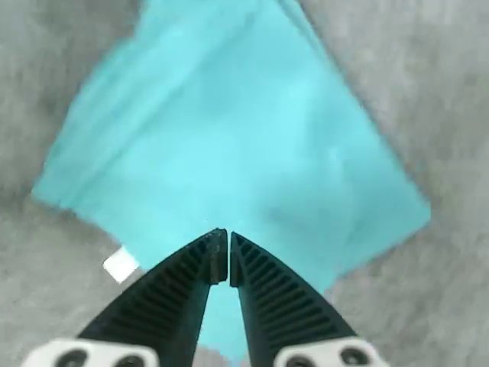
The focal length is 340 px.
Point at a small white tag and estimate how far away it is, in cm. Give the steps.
Position in the image: (121, 264)
Edge pixels: (111, 256), (130, 274)
Size in pixels = √((130 − 111)² + (274 − 256)²) = 26 px
True size ≈ 1.6 cm
Distance from the camera = focal length × true size ÷ size in pixels = 340 × 1.6 ÷ 26 = 20.9 cm
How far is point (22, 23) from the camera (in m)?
0.163
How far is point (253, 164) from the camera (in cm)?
19.0
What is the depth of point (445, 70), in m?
0.177
